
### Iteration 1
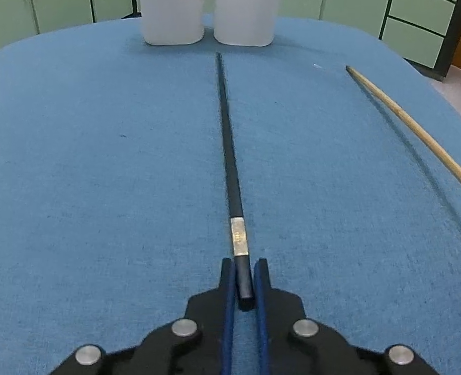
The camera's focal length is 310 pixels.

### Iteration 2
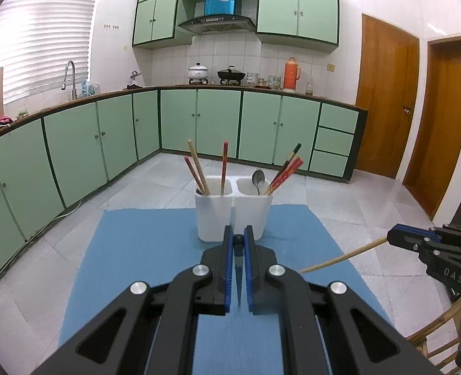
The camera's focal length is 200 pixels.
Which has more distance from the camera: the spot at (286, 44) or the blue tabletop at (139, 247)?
The spot at (286, 44)
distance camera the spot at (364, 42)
Approx. 1.436m
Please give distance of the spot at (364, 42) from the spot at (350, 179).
Approx. 1.666m
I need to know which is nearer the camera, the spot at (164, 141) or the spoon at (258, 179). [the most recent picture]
The spoon at (258, 179)
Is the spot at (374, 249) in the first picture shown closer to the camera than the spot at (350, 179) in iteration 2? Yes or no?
Yes
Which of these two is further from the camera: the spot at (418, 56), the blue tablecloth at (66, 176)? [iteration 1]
The spot at (418, 56)
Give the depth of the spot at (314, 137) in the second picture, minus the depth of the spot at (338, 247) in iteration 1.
1.556m
